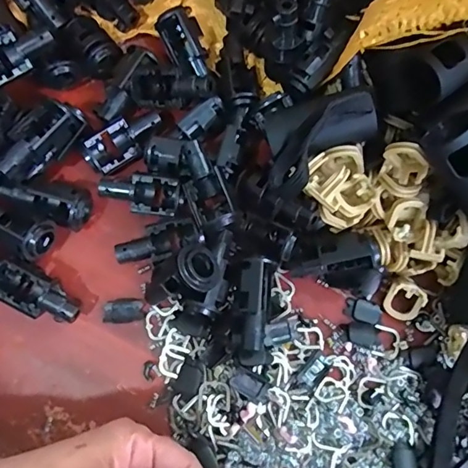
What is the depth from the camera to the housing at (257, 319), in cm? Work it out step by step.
Edges: (256, 257), (254, 366)
True size across the view ≈ 6.3 cm
Size in pixels = √((256 - 254)² + (366 - 257)²) = 109 px
Focal length ≈ 450 px
Distance = focal length · true size / size in pixels = 450 · 6.3 / 109 = 26.0 cm
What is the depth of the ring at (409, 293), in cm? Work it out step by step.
Edges: (415, 283), (390, 315)
True size across the view ≈ 2.5 cm
Size in pixels = √((415 - 390)² + (315 - 283)²) = 41 px
Distance = focal length · true size / size in pixels = 450 · 2.5 / 41 = 27.4 cm
